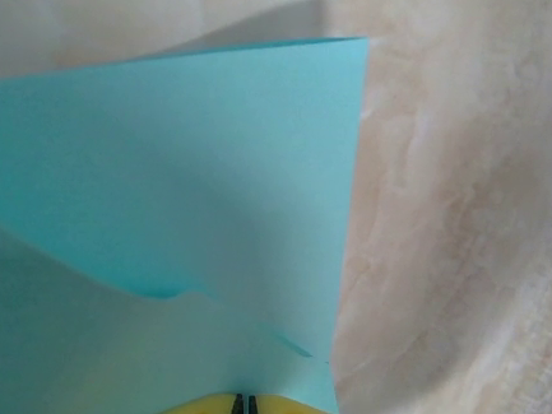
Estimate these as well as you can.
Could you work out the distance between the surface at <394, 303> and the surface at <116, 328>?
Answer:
0.080 m.
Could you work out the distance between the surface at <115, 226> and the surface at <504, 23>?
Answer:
0.109 m.
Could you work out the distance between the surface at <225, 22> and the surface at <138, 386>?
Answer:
0.053 m.
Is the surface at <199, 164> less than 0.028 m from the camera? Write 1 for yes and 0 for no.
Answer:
0
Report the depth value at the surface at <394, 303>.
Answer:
0.127 m.
